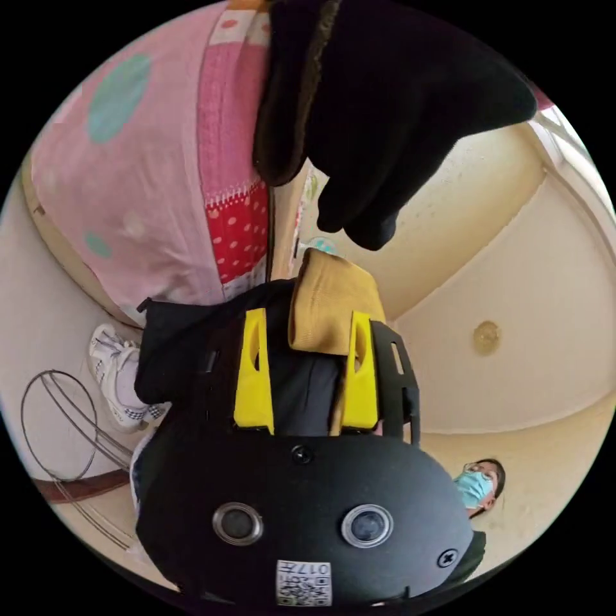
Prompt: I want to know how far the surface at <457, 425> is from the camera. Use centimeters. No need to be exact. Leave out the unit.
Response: 213

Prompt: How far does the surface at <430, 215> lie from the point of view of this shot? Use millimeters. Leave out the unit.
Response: 1934

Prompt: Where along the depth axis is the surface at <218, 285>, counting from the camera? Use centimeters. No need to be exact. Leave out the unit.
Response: 31

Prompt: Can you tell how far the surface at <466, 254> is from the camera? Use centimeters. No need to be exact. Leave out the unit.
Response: 236

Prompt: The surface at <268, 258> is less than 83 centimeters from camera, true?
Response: yes

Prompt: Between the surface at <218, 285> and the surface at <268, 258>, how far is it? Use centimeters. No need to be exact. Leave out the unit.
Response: 12

